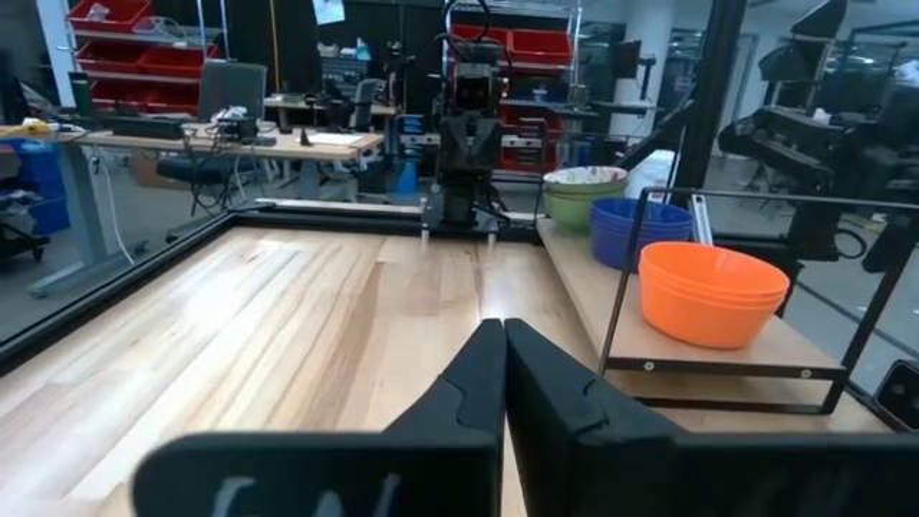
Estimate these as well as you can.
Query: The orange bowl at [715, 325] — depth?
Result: 0.378 metres.
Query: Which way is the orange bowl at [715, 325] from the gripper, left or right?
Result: Right.
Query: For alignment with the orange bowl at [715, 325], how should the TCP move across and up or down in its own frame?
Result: Right by 0.195 metres; down by 0.121 metres.
